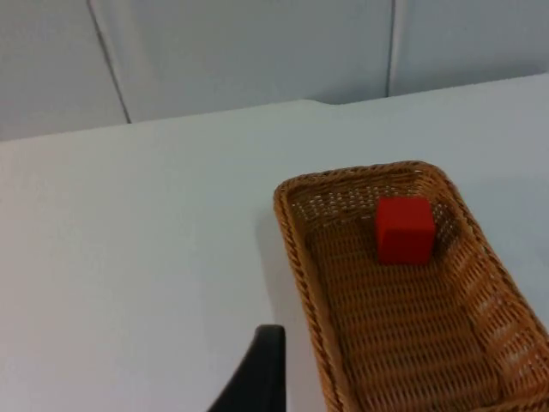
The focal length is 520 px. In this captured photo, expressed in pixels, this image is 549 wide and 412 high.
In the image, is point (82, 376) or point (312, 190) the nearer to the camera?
point (82, 376)

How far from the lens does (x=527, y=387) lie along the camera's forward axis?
42.6 centimetres

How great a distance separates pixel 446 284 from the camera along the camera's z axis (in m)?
0.527

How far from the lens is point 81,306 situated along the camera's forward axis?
1.781 feet

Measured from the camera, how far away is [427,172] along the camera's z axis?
1.900 ft

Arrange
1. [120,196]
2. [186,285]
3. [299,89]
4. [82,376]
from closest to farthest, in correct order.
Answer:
[82,376] → [186,285] → [120,196] → [299,89]

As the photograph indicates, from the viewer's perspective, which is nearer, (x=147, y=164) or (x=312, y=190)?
(x=312, y=190)

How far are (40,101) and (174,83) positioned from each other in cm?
18.3

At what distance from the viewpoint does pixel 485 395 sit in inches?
17.40

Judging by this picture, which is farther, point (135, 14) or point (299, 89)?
point (299, 89)

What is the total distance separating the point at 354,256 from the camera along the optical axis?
558 millimetres

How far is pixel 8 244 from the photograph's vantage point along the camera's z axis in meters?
0.614

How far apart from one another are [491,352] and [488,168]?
28.5 cm

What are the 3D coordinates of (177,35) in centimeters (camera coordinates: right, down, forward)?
(-13.2, -23.9, 70.2)

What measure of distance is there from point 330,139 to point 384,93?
0.160m

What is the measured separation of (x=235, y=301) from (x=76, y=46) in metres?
0.403

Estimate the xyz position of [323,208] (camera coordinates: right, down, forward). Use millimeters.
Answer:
(51, -9, 587)

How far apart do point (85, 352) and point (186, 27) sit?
42.8cm

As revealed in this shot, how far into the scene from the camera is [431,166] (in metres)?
0.581

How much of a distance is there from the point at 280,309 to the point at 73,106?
0.438 m

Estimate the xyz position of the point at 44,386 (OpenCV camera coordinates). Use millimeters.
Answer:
(-211, 154, 479)

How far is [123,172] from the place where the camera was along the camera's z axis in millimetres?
703

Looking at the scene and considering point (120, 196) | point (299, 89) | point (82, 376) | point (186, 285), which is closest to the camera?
point (82, 376)
